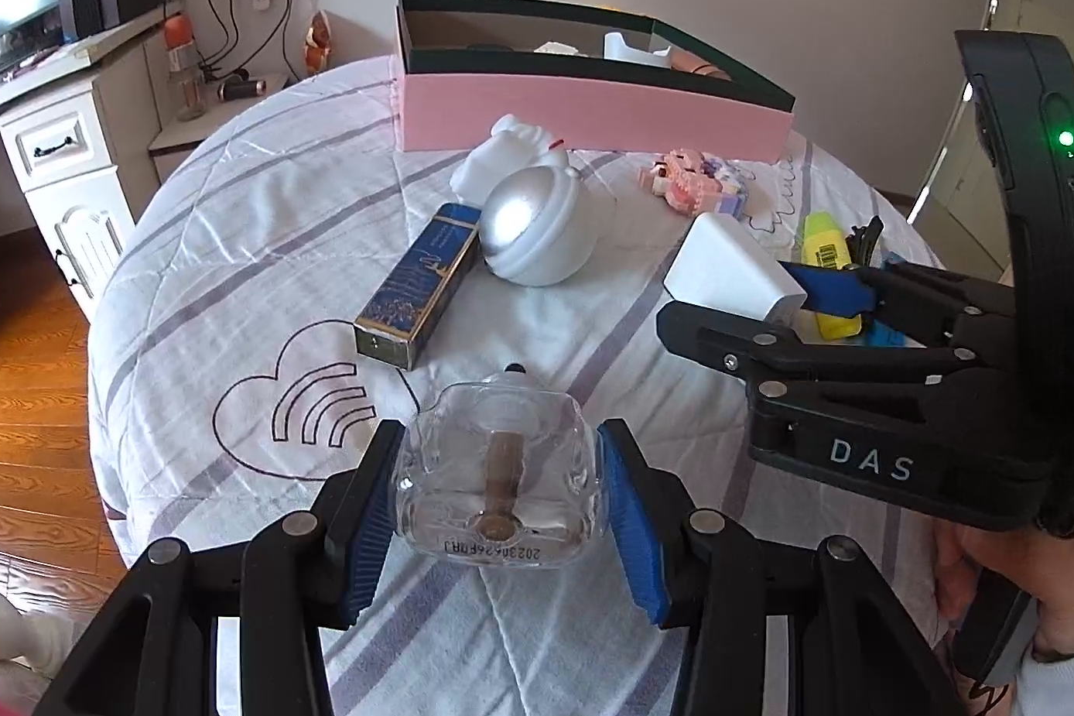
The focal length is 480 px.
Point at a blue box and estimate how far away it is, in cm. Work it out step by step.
Position in the image: (421, 282)
Opposite edges: (394, 266), (450, 299)
Span in pixels = sqrt((450 - 394)^2 + (299 - 266)^2) = 65 px
Physical span: about 2.3 cm
Depth = focal length * physical span / span in pixels = 480 * 2.3 / 65 = 17.0 cm
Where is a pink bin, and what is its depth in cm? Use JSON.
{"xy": [587, 116], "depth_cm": 26.6}
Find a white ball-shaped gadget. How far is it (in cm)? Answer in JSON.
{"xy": [541, 228], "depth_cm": 15.8}
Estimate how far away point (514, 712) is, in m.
0.08
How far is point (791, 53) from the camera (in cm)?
142.0
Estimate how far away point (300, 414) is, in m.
0.13
